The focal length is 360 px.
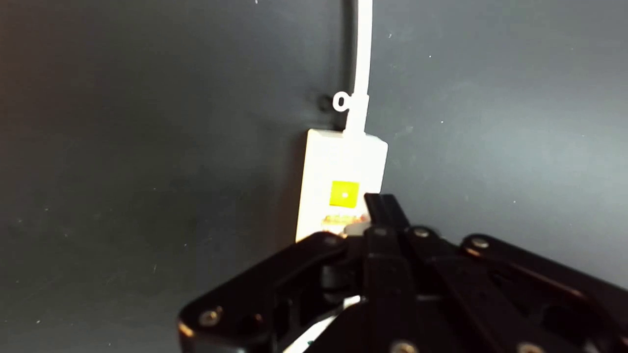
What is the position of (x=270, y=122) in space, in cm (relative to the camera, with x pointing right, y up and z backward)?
(-3.3, 4.1, -26.5)

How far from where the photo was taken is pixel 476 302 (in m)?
0.086

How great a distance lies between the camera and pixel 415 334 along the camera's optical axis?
73 millimetres

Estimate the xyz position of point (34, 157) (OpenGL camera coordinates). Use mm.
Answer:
(-186, 14, -239)

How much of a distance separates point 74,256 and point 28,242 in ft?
0.100

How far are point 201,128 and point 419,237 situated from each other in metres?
0.184

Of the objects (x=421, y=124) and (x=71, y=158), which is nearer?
(x=71, y=158)

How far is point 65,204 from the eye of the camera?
0.251 metres

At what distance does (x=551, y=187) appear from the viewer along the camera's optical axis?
1.115ft

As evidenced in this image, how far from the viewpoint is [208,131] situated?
0.258 meters

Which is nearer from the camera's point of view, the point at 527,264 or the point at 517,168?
the point at 527,264

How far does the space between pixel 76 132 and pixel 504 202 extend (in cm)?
35.0

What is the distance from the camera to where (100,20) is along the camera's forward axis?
22.5cm

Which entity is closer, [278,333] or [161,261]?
[278,333]

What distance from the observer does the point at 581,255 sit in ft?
1.227

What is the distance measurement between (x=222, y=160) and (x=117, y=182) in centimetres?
7.3

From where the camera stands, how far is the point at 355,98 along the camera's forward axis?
25.4 cm

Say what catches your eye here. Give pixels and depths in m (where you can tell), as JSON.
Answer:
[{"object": "strip", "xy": [346, 159], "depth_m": 0.247}, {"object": "switch", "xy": [341, 219]}]
